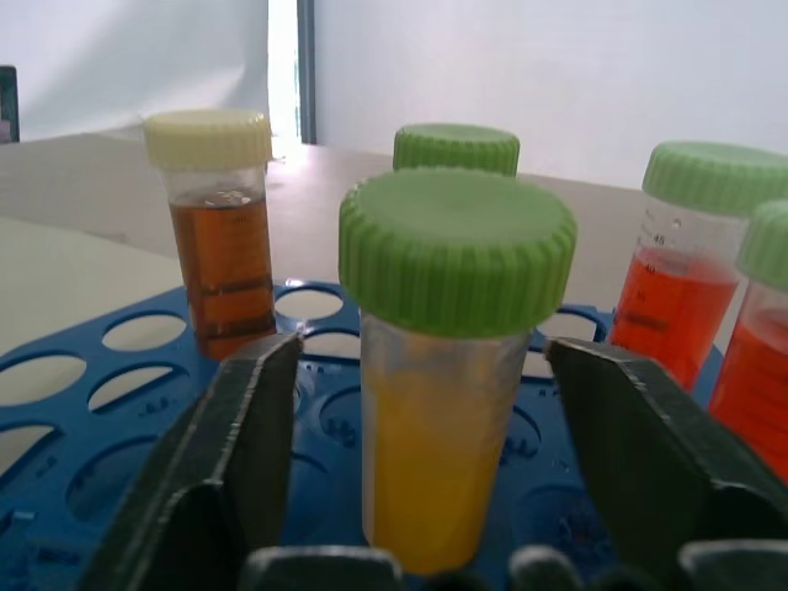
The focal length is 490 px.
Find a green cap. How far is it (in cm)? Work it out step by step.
Pixel: (452, 251)
Endpoints: (339, 253), (573, 253)
Size in pixels = 573 - 339 = 234 px
Real size ≈ 3.5 cm
Depth = focal length · real size / size in pixels = 490 · 3.5 / 234 = 7.3 cm
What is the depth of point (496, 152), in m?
0.13
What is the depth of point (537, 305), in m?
0.07
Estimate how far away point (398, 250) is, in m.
0.07
